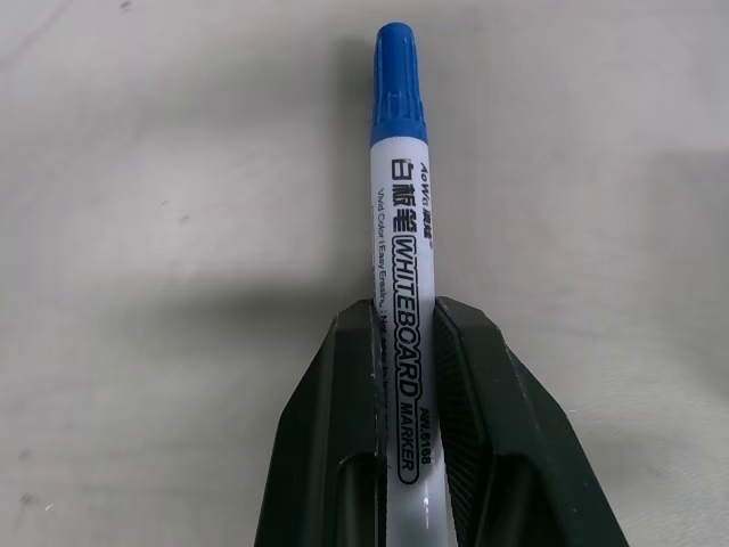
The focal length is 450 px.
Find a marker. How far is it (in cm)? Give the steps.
Position in the image: (399, 154)
Opposite edges: (375, 286), (433, 284)
Size in pixels = √((433 − 375)² + (286 − 284)²) = 58 px
True size ≈ 1.2 cm
Distance from the camera = focal length × true size ÷ size in pixels = 450 × 1.2 ÷ 58 = 9.3 cm
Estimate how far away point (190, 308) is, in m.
0.10
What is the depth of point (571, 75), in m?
0.12
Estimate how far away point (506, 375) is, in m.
0.07
